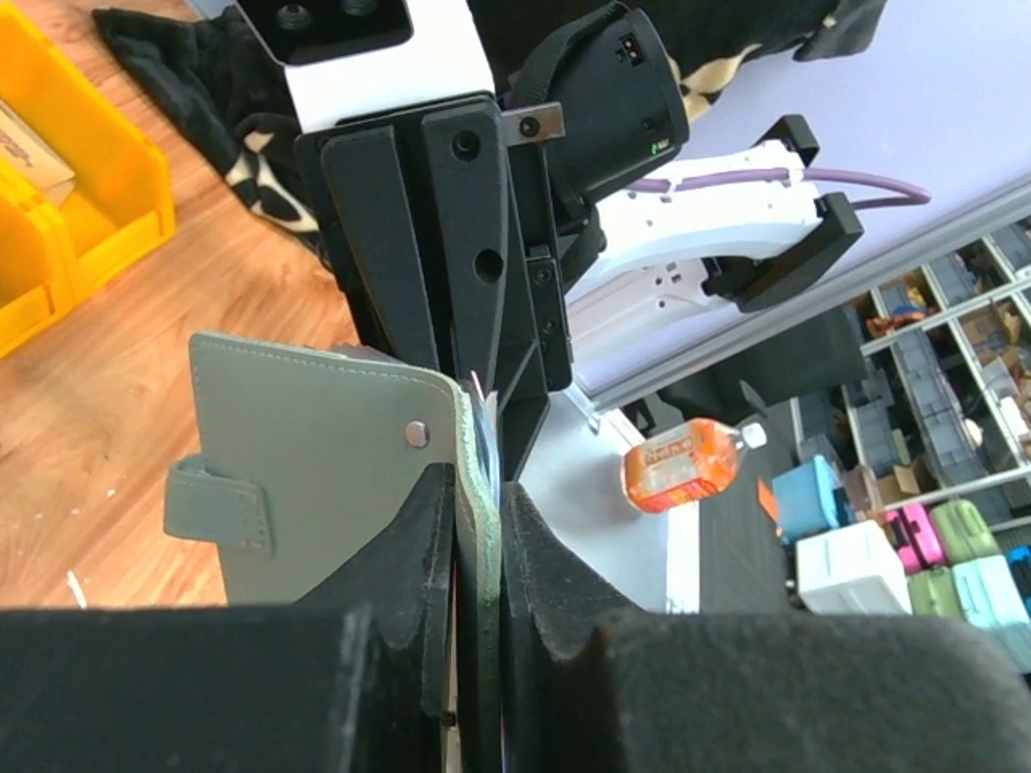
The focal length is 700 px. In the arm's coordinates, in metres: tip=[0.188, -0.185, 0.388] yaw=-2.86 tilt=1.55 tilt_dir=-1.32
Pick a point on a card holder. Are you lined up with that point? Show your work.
Card holder: at (308, 453)
Going straight down, the gripper lands at: (285, 580)
Offset right in the picture ≈ -0.016 m (measured parallel to the ground, though from here the point appears right of the landing spot)
Offset up in the picture ≈ 0.021 m
Picture right, in the arm's axes = (cos(yaw), sin(yaw)) = (cos(-2.86), sin(-2.86)) = (-0.961, -0.278)
Picture up, in the arm's axes = (-sin(yaw), cos(yaw)) = (0.278, -0.961)
Move = offset right × picture right + offset up × picture up = -0.016 × (-0.961, -0.278) + 0.021 × (0.278, -0.961) = (0.021, -0.016) m
New position = tip + move = (0.188, -0.185) + (0.021, -0.016) = (0.209, -0.201) m
Distance to move = √(0.021² + (-0.016)²) = 0.026 m
Lined up (within 0.02 m)? 0.026 ≥ 0.02, so no
